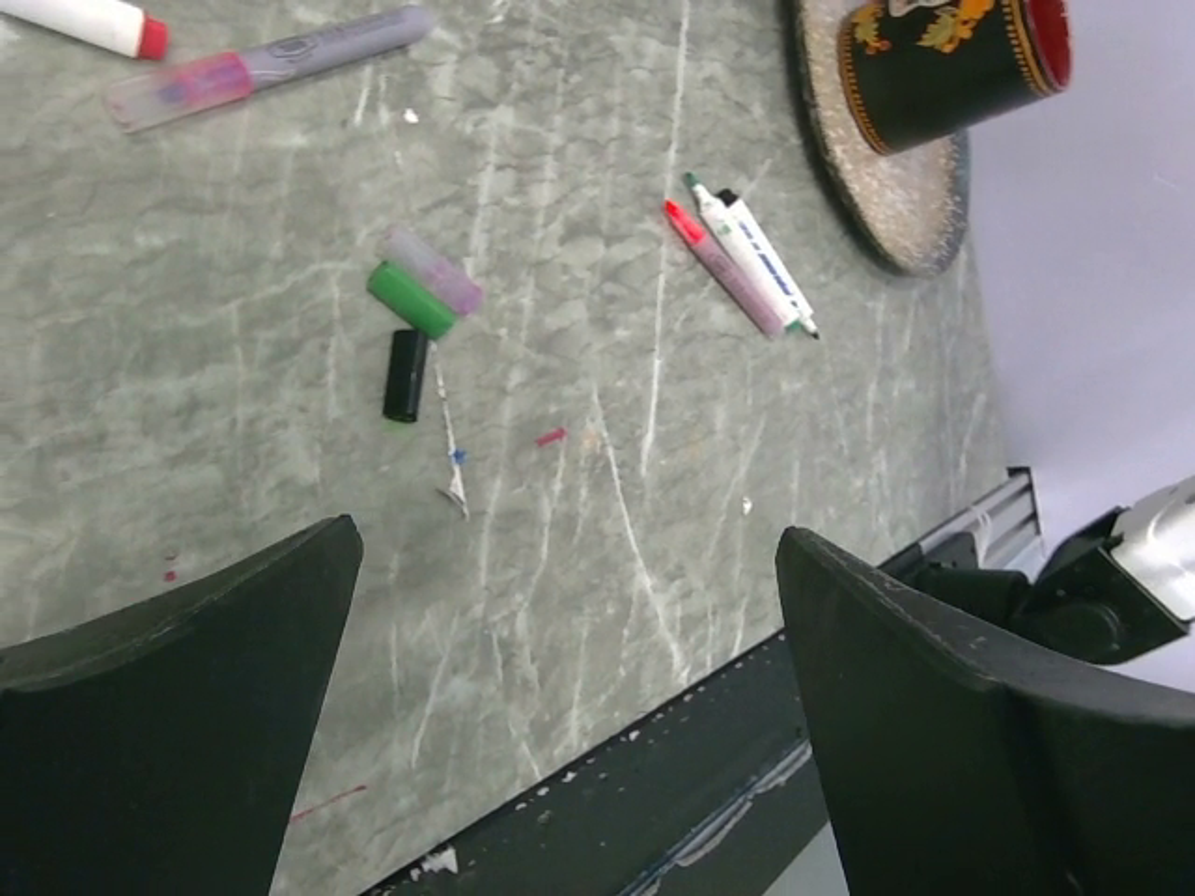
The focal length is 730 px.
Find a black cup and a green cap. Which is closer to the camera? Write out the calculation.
Black cup: at (930, 66), depth: about 45.0 cm
Green cap: at (393, 284), depth: about 24.6 cm
Depths: 24.6 < 45.0
Closer to the camera: green cap
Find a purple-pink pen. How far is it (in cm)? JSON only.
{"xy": [699, 241], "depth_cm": 36.5}
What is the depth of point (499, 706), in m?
0.27
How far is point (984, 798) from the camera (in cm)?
7.0
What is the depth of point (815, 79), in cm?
44.0
